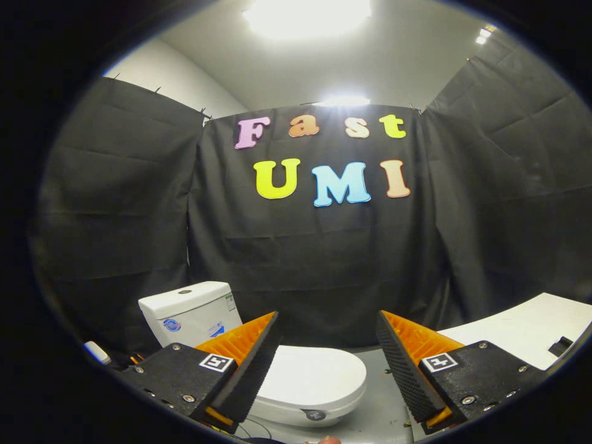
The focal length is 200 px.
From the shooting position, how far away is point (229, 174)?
134.0cm

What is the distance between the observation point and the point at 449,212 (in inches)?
33.21

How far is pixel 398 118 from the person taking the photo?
1.22 metres

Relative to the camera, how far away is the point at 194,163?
4.642ft

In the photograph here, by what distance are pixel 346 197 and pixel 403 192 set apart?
0.36 metres

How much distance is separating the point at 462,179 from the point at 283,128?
1.31 m

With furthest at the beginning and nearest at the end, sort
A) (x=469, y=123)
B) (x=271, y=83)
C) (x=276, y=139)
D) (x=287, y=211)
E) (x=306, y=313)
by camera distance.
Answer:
(x=271, y=83) → (x=276, y=139) → (x=287, y=211) → (x=306, y=313) → (x=469, y=123)

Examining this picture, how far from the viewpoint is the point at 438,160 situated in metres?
0.96

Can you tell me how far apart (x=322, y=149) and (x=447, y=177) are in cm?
83.8

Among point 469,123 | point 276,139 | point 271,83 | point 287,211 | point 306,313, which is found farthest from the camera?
point 271,83

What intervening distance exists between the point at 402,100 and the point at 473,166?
2.56 m

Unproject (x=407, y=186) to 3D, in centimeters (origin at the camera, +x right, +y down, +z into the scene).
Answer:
(67.5, -26.2, 109.5)

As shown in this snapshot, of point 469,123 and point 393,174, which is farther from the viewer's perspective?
point 393,174

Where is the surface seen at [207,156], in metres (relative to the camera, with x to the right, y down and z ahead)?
(-0.710, -0.573, 1.400)

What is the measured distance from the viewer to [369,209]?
112.8 centimetres

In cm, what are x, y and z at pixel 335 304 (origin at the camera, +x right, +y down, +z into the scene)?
(20.5, 53.4, 103.9)

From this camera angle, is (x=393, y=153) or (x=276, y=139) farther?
(x=276, y=139)

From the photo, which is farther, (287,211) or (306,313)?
(287,211)

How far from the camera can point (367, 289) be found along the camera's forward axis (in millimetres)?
1022

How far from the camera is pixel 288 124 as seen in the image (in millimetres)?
1443

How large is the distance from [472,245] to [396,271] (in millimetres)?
467

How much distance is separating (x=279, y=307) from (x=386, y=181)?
1094 millimetres

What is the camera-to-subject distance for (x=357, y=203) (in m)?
1.15
